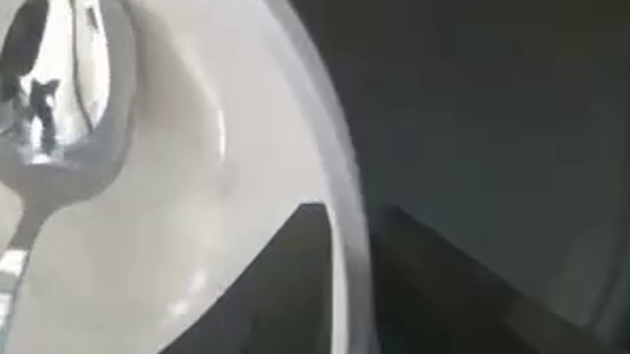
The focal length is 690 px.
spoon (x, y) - (47, 126)
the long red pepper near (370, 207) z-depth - long red pepper not found
